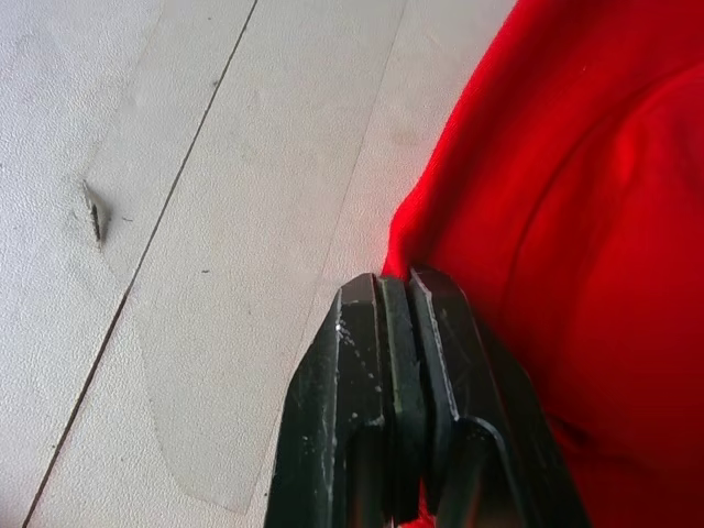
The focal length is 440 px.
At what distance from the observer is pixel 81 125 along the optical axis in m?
0.112

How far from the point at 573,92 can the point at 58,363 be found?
0.135 m

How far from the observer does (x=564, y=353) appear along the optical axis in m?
0.093

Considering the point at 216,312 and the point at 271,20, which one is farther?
the point at 271,20

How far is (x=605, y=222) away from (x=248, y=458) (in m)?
0.096

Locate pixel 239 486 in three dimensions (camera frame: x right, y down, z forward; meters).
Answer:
(-0.024, 0.047, 0.091)

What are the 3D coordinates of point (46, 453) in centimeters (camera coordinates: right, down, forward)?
(-6.4, 4.0, 9.0)

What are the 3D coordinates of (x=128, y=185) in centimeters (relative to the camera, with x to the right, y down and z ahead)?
(-5.6, -1.9, 10.8)

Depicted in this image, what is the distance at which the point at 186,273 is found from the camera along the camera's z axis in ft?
0.334

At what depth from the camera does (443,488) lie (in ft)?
0.193

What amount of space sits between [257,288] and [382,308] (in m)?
0.040

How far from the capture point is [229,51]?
121 millimetres

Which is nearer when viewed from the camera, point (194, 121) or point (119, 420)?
point (119, 420)

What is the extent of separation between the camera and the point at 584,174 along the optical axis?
0.101 meters

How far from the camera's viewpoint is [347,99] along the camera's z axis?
11.8cm

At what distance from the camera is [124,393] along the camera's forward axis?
0.309ft

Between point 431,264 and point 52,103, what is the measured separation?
107mm

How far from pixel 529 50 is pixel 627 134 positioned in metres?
0.031

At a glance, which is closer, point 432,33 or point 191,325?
point 191,325

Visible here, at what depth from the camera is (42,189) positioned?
0.349 ft

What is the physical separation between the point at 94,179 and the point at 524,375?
0.107 meters
